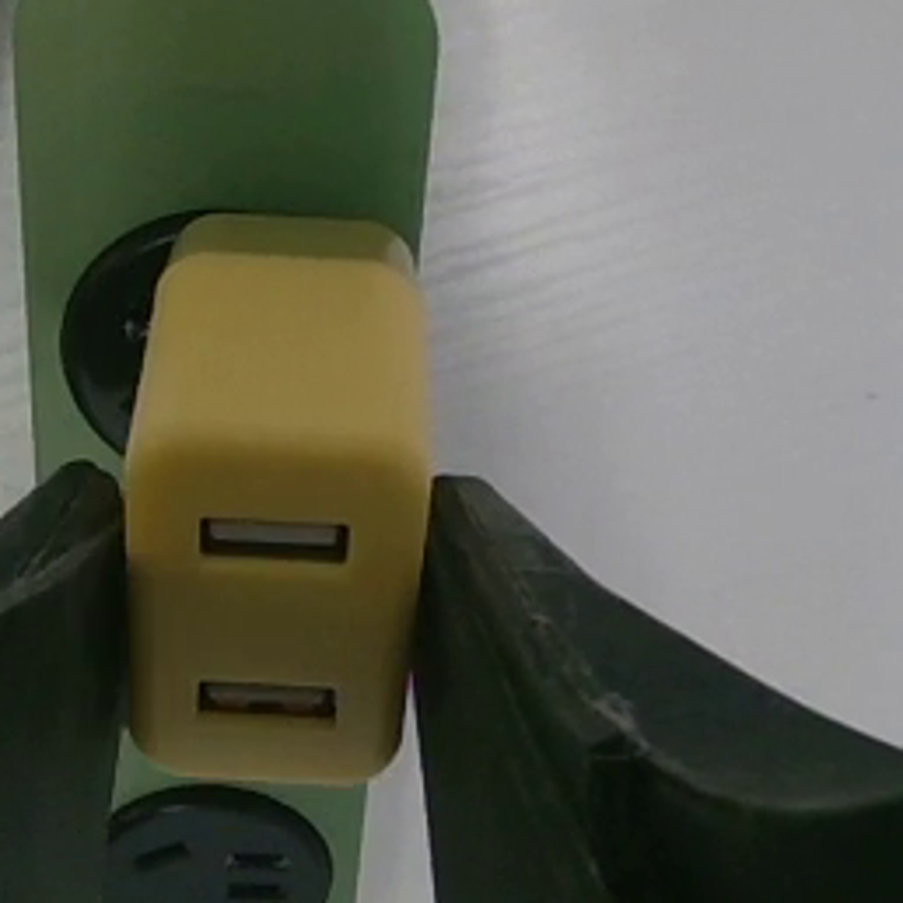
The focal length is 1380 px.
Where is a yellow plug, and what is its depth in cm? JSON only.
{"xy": [278, 453], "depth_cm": 11.5}
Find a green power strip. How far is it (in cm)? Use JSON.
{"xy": [232, 64], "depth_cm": 14.4}
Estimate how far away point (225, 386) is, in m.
0.119
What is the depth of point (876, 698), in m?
0.235
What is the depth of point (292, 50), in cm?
14.4
